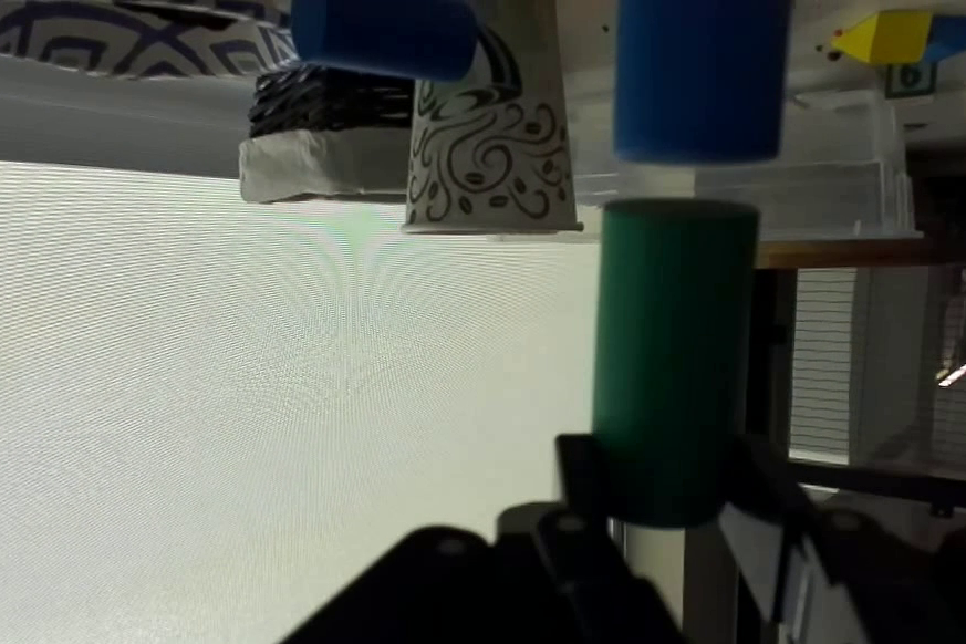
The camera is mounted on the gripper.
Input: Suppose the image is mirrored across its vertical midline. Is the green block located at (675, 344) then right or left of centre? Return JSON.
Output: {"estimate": "left"}
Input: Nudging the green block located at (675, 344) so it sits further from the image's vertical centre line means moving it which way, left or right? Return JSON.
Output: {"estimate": "right"}
